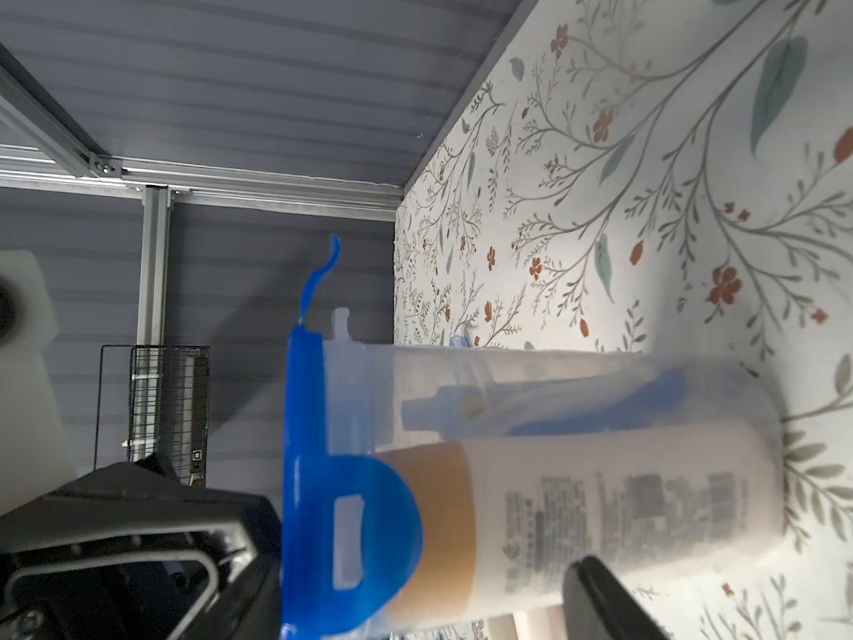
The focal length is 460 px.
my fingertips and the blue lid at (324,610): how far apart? Approximately 2.2 centimetres.
